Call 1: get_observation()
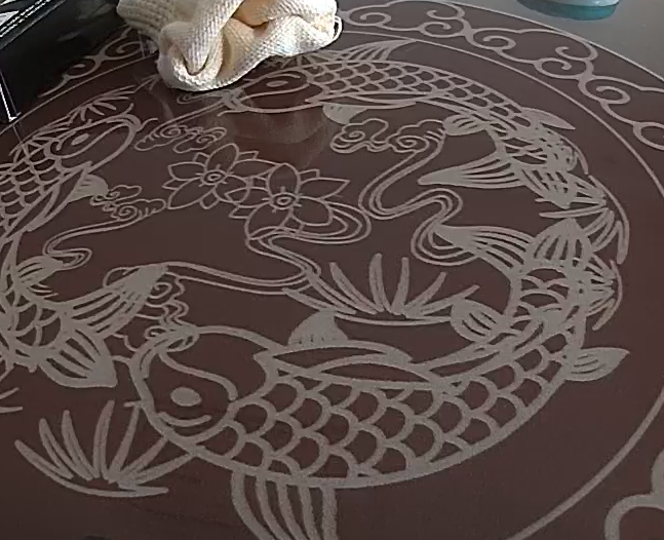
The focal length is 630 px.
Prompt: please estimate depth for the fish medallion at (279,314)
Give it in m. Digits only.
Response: 0.160

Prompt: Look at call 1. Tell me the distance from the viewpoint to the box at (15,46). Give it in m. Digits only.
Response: 0.242

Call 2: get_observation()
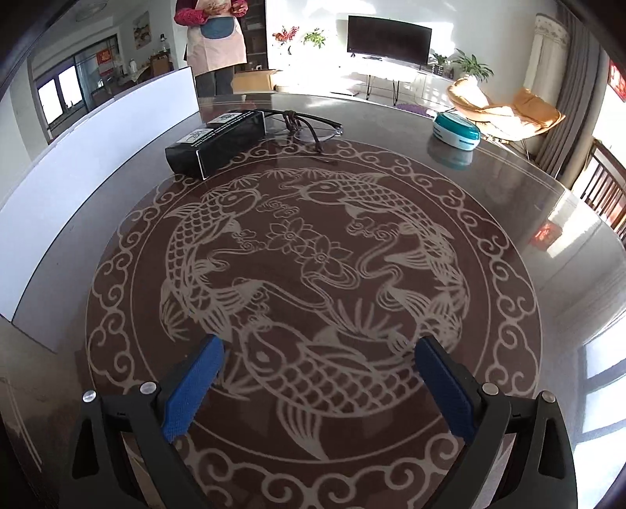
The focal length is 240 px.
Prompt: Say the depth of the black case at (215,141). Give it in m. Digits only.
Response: 0.197

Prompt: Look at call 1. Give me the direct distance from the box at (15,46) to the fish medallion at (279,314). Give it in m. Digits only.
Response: 0.188

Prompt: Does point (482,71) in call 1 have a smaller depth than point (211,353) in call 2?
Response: no

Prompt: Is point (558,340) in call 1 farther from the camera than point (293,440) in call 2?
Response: yes

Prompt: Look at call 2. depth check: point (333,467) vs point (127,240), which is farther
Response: point (127,240)

